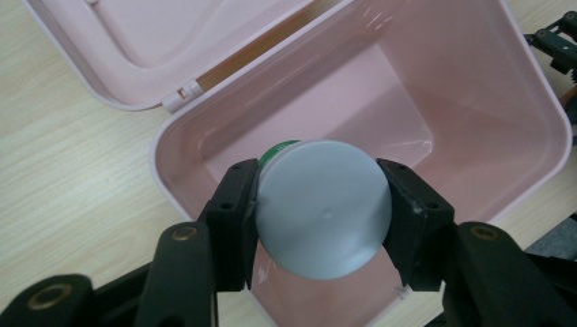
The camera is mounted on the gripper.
Prompt: Report the depth value at the open pink box at pixel (543, 102).
Response: 18.5 cm

Prompt: Report the depth value at the grey-capped jar at pixel (324, 207).
Response: 8.5 cm

Prompt: Report the depth value at point (26, 91).
Response: 24.2 cm

Prompt: Report the depth value at point (95, 83).
Response: 14.9 cm

